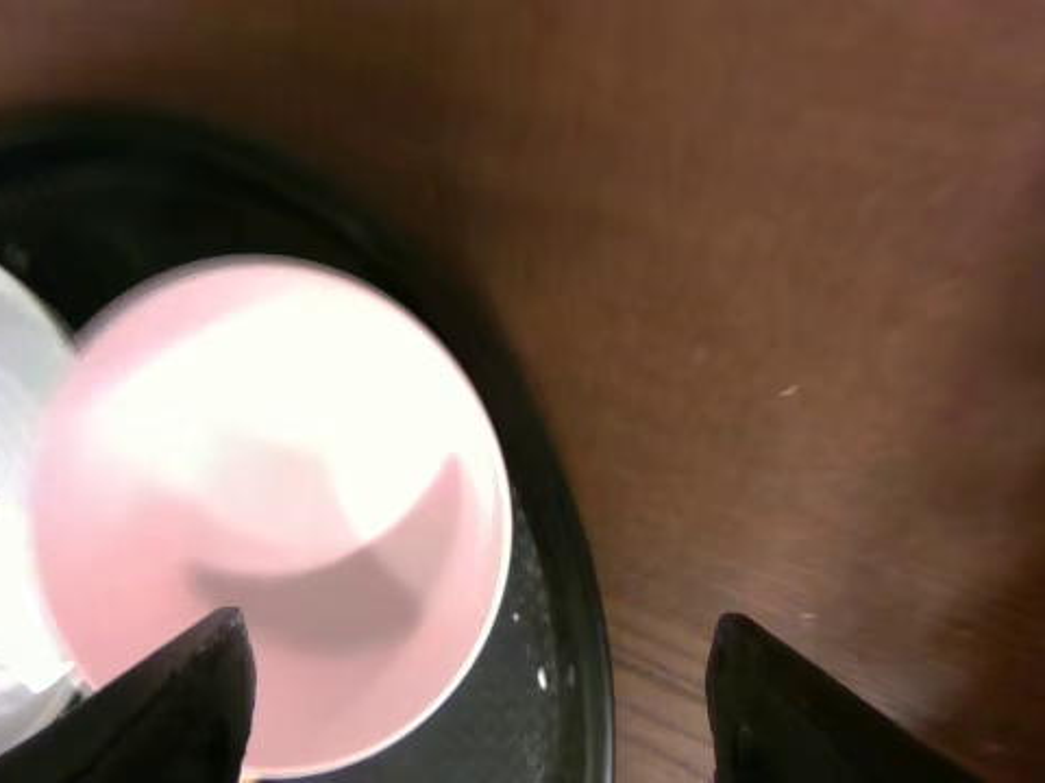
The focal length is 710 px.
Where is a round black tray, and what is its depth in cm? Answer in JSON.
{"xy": [94, 196], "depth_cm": 23.4}
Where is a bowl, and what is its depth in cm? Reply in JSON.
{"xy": [273, 479], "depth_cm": 21.5}
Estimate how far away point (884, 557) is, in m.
0.18
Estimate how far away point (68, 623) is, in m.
0.17
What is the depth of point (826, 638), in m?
0.18
